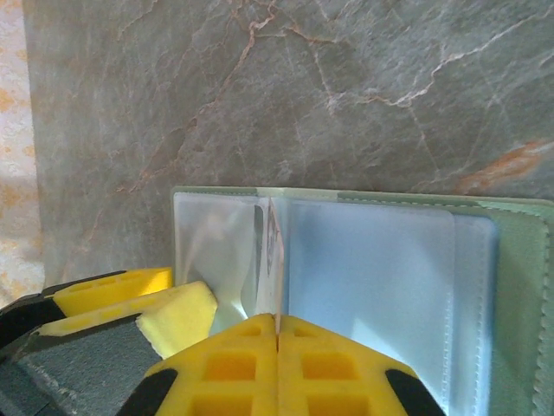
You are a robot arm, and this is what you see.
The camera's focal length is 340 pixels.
The point at (x=346, y=167) sits 11.2 centimetres from the camera.
The estimated depth of the point at (x=318, y=284) from the camera is 11.8 centimetres.
Comparing the point at (x=370, y=330) with the card holder @ (x=515, y=287), the nearer to the camera is the card holder @ (x=515, y=287).
From the lens, the point at (x=505, y=172) is about 8.1 centimetres away.
The real-world distance between the point at (x=505, y=172) and the card holder @ (x=515, y=287) is approximately 2.8 centimetres.
Relative to the camera, the point at (x=439, y=199) sits at a depth of 9.2 centimetres.
In the real scene, the point at (x=18, y=365) and the point at (x=370, y=330) are separated by 11.0 centimetres, point to point.
Measured from the camera, the point at (x=18, y=365) is 10.4 centimetres away.
